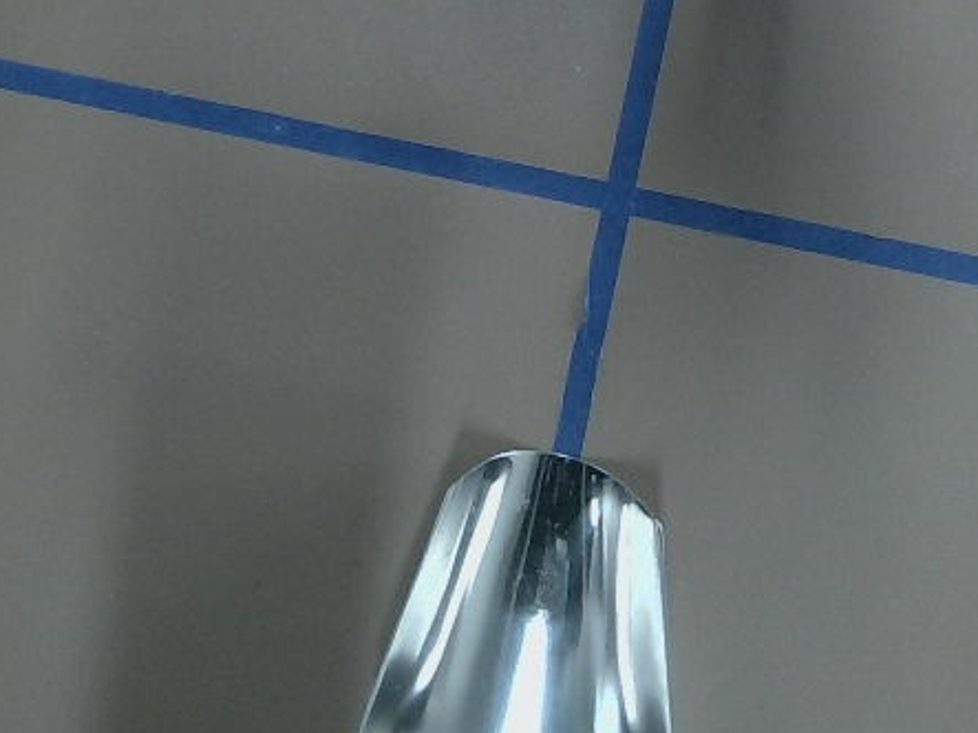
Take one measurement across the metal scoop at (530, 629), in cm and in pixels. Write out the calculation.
Physical size: about 8.5 cm
Edge pixels: (396, 629), (663, 629)
Size in the image = 663 - 396 = 267 px
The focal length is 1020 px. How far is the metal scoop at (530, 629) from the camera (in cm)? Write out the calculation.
Depth = focal length * physical size / size in the image = 1020 * 8.5 / 267 = 32.5 cm
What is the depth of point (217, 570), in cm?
33.8
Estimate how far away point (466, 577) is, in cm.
32.1
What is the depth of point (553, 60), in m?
0.348
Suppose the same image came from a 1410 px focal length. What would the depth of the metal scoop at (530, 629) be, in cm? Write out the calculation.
Depth = focal length * physical size / size in the image = 1410 * 8.5 / 267 = 44.9 cm
